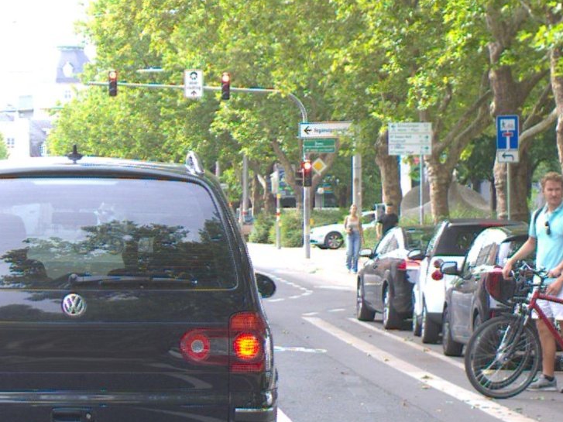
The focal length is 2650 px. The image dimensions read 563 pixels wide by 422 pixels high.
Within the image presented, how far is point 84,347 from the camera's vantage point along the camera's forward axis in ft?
34.5

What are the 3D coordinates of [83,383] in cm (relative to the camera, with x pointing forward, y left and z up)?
(1048, 78, -68)

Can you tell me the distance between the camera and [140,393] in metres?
10.5

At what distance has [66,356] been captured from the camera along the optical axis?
1053cm

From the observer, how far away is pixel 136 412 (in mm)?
10508

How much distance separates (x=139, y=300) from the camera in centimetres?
1056

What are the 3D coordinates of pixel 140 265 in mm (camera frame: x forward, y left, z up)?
(10628, 566, -215)

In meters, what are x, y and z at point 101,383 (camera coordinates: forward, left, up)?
(10.47, 0.71, -0.68)

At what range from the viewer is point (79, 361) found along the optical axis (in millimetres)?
10514

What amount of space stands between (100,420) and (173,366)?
14.7 inches

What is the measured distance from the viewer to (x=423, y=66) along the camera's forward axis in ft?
210

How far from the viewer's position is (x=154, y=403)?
10.5 m

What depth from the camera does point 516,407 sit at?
21820 mm
